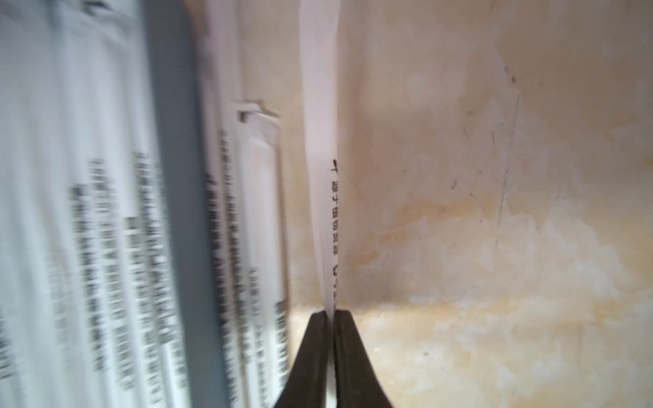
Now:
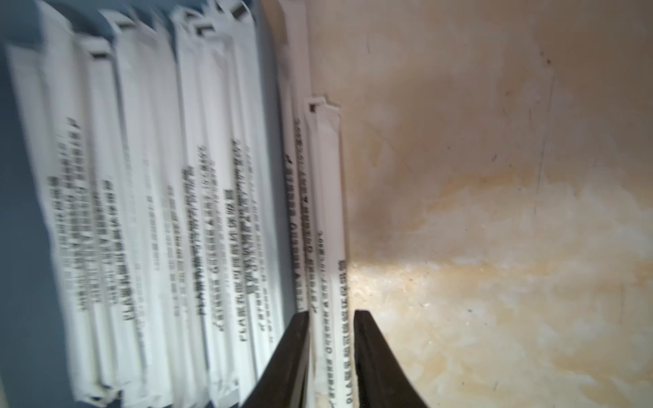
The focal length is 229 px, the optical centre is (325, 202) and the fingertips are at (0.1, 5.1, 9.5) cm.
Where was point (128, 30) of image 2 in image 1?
out of view
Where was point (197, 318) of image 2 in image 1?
[95, 375]
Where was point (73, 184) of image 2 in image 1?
out of view
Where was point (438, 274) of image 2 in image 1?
[392, 315]
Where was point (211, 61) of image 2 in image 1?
[102, 48]
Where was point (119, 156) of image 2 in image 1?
out of view
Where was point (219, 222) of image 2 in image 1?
[121, 255]
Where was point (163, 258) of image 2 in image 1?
[46, 300]
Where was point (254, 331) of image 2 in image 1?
[171, 388]
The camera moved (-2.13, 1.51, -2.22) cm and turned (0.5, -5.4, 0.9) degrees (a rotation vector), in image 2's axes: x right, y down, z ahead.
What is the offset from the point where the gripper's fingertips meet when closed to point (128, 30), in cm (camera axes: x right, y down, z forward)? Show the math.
Same point in image 1: out of view, so can't triangulate
Estimated depth ≈ 13.1 cm
Right of the camera ≈ -11.3 cm
Down from the camera ≈ -9.2 cm
Offset = (right, down, depth) - fingertips = (-11.3, -9.2, 13.1) - (0.1, 5.1, 9.5) = (-11.4, -14.3, 3.6) cm
Would closing now pinch that exact spot? no
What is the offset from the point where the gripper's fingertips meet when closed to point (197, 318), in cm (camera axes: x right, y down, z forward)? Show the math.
Same point in image 1: (95, 375)
Lens distortion: small
With the camera's turn undone = (95, 375) rotated by (-0.5, 5.4, -0.9) degrees = (136, 367)
Shift in x = 136 - 197 = -61 px
Pixels from centre = 136 - 325 = -189 px
Depth = (focal length * move right - pixels from centre * move ahead) / shift = (229 * (-2.13) - (-189) * (-2.22)) / (-61) = (-487.77 - 419.58) / (-61) = -907.35 / (-61) = 14.9 cm
Right of the camera ≈ -8.3 cm
Down from the camera ≈ 7.0 cm
Offset = (right, down, depth) - fingertips = (-8.3, 7.0, 14.9) - (0.1, 5.1, 9.5) = (-8.4, 1.9, 5.4) cm
Would closing now pinch that exact spot? no
